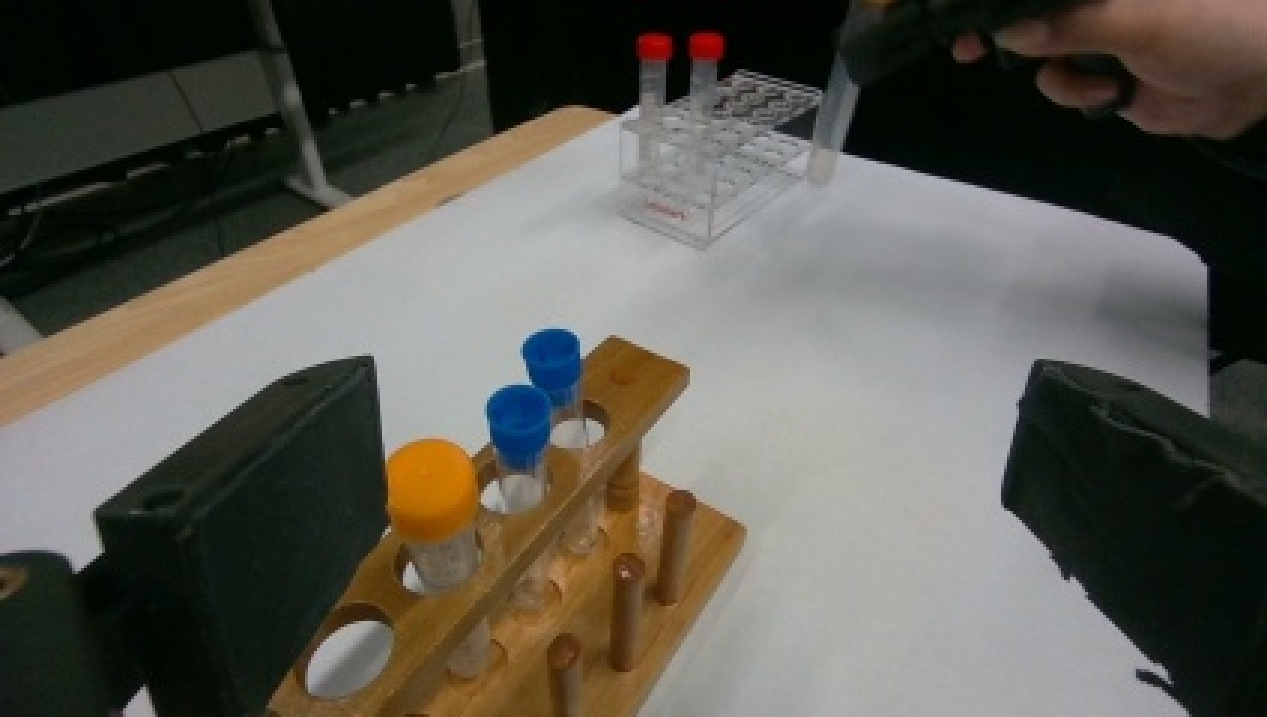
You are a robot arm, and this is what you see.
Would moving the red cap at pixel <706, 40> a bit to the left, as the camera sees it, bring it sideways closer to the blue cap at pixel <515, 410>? yes
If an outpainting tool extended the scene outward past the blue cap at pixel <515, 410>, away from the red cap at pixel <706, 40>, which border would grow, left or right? left
